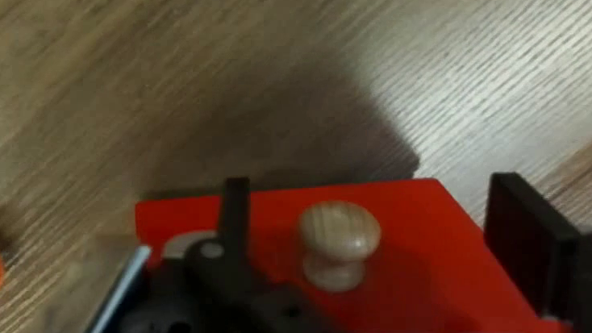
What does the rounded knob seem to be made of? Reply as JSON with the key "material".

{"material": "wood"}

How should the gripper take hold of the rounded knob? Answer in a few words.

Gently, from both sides

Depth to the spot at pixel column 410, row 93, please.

212 millimeters.

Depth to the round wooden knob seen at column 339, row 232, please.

173 millimeters.

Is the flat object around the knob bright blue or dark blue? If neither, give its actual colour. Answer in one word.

Red

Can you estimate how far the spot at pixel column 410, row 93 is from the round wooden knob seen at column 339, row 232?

66 millimeters.

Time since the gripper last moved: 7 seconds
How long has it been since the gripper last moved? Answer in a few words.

7 seconds

